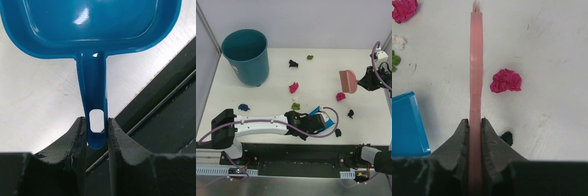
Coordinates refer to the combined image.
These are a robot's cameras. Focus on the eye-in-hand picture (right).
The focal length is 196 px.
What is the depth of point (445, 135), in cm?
42.5
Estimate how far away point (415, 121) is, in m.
0.391
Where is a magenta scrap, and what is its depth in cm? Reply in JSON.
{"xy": [505, 80], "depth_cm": 38.2}
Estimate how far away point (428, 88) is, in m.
0.441
